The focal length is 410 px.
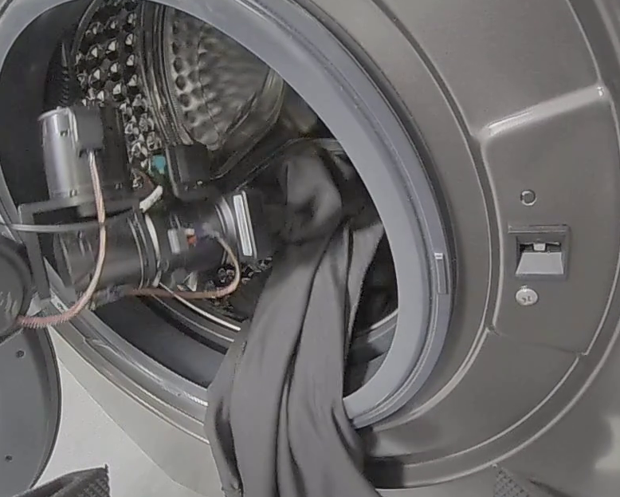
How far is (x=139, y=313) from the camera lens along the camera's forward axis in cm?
36.3

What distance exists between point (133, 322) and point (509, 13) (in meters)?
0.355

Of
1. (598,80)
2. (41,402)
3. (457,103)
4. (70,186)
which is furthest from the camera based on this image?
(41,402)

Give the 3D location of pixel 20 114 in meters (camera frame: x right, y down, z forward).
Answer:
(-0.197, -0.094, 0.240)

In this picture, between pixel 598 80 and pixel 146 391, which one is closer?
pixel 598 80

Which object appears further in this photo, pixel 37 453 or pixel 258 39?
pixel 37 453

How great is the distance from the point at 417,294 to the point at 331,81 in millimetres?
91

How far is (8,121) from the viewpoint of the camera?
231 mm

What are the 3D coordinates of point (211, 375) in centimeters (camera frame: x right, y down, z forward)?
(-8.5, 11.0, 34.4)

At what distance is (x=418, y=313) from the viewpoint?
17.5cm

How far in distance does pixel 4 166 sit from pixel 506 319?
32.4 centimetres

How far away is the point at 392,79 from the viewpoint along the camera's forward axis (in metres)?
0.127

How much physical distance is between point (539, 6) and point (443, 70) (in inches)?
1.36

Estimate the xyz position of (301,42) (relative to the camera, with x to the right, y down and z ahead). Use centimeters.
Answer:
(-0.2, -6.6, 12.6)

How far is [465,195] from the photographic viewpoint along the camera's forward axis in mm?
140

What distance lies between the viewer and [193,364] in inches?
13.72

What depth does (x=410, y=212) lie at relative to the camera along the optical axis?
0.483ft

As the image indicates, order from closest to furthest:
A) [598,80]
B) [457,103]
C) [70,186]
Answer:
[598,80] < [457,103] < [70,186]

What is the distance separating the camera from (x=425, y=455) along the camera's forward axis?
0.255 m

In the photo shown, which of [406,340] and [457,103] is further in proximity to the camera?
[406,340]

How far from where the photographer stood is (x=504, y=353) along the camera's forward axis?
0.579ft

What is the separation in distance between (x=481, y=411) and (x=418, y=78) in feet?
0.567
